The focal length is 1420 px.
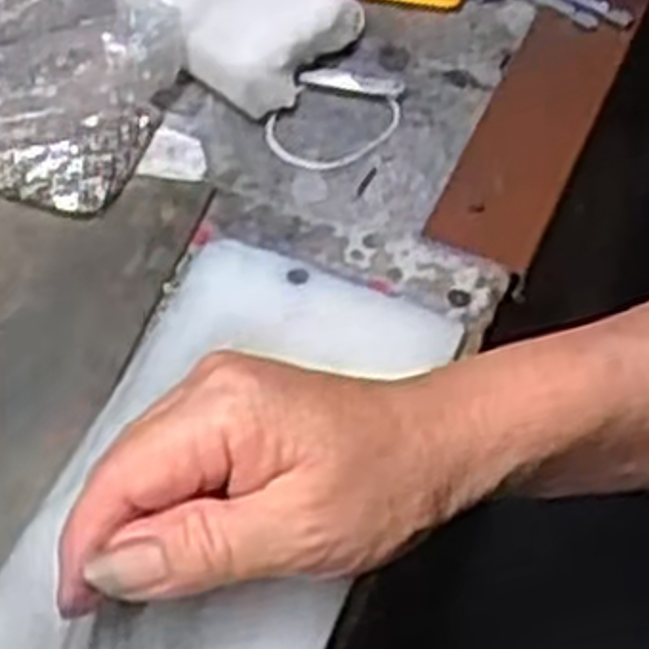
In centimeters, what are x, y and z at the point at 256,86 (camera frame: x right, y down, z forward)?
(-2.5, -8.8, 52.3)

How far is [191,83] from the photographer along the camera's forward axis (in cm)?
54.2

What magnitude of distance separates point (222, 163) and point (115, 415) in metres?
0.116

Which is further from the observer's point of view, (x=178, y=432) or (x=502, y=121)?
(x=502, y=121)

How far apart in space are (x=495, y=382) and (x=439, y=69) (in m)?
0.180

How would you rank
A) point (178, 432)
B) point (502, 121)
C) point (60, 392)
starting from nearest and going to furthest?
point (178, 432) → point (60, 392) → point (502, 121)

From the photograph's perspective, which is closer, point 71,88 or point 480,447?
point 480,447

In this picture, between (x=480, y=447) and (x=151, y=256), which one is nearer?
(x=480, y=447)

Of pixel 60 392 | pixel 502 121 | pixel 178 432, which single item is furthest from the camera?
pixel 502 121

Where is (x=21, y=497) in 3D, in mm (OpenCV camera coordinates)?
(-94, 53, 442)

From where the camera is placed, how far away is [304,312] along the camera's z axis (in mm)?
473

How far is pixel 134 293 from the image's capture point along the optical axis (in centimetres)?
48.2

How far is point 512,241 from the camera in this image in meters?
0.497

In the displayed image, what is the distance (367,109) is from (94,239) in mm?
116

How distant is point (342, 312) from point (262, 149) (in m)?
0.083

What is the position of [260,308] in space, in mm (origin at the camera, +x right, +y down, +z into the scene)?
(-21, -5, 472)

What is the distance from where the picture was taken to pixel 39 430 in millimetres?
458

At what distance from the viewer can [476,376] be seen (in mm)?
405

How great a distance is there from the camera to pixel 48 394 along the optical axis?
0.465 meters

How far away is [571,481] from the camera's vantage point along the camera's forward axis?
0.424 meters

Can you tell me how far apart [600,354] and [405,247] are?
4.07 inches

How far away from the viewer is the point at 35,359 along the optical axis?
473 mm
